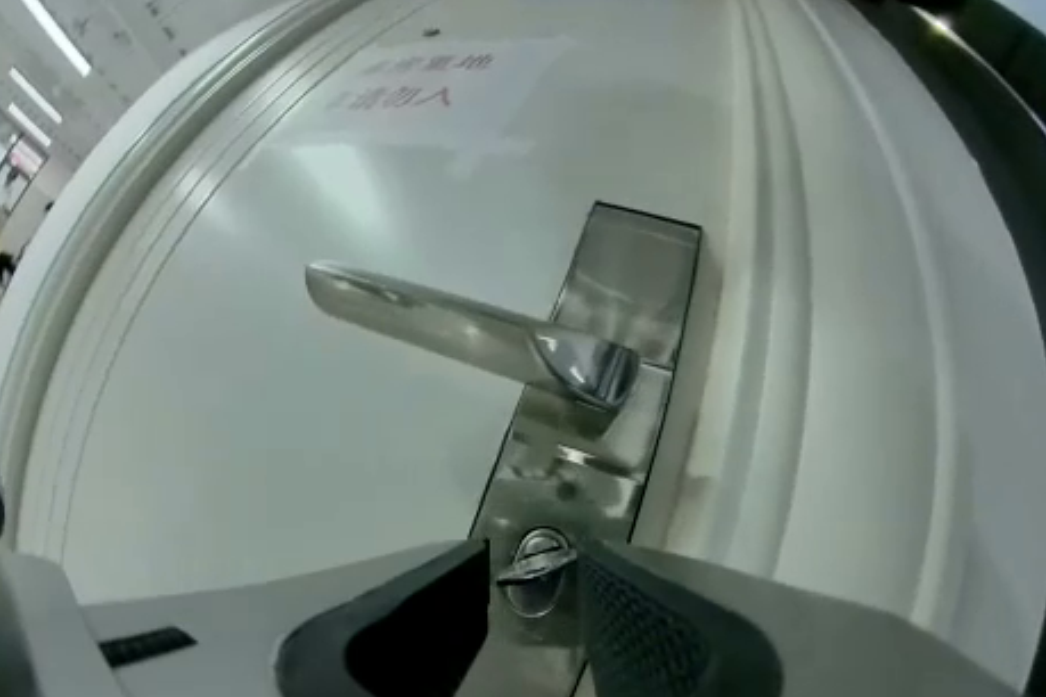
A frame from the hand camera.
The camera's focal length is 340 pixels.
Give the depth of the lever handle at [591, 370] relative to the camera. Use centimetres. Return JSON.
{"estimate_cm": 10.1}

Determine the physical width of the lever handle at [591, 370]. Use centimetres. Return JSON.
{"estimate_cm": 1.9}

